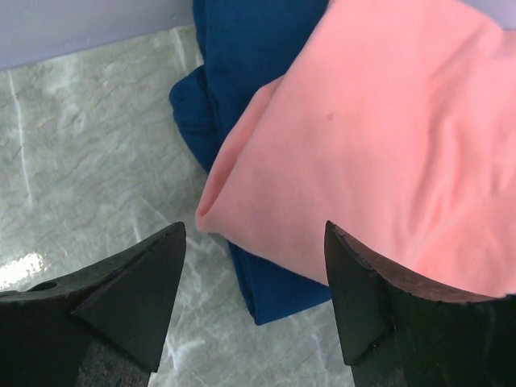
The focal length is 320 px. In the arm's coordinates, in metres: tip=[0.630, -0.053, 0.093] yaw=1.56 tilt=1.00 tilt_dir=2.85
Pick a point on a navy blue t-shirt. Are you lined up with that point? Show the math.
Navy blue t-shirt: at (241, 48)
Spot straight below the gripper: (236, 228)
Offset right in the picture ≈ 0.007 m
Offset up in the picture ≈ 0.110 m
Picture right, in the arm's axes = (cos(yaw), sin(yaw)) = (cos(1.56), sin(1.56)) = (0.011, 1.000)
Picture up, in the arm's axes = (-sin(yaw), cos(yaw)) = (-1.000, 0.011)
Move = offset right * picture right + offset up * picture up = 0.007 * (0.011, 1.000) + 0.110 * (-1.000, 0.011) = (-0.110, 0.008) m
New position = tip + move = (0.630, -0.053) + (-0.110, 0.008) = (0.520, -0.045) m
Length of the move = sqrt((-0.110)^2 + 0.008^2) = 0.110 m
Lined up (within 0.02 m)? 0.110 >= 0.02, so no
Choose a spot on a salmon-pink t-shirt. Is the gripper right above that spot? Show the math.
Salmon-pink t-shirt: at (379, 152)
Spot straight below the gripper: (236, 228)
Offset right in the picture ≈ 0.089 m
Offset up in the picture ≈ 0.047 m
Picture right, in the arm's axes = (cos(yaw), sin(yaw)) = (cos(1.56), sin(1.56)) = (0.011, 1.000)
Picture up, in the arm's axes = (-sin(yaw), cos(yaw)) = (-1.000, 0.011)
Move = offset right * picture right + offset up * picture up = 0.089 * (0.011, 1.000) + 0.047 * (-1.000, 0.011) = (-0.046, 0.090) m
New position = tip + move = (0.630, -0.053) + (-0.046, 0.090) = (0.584, 0.037) m
Length of the move = sqrt((-0.046)^2 + 0.090^2) = 0.101 m
Lined up (within 0.02 m)? 0.101 >= 0.02, so no
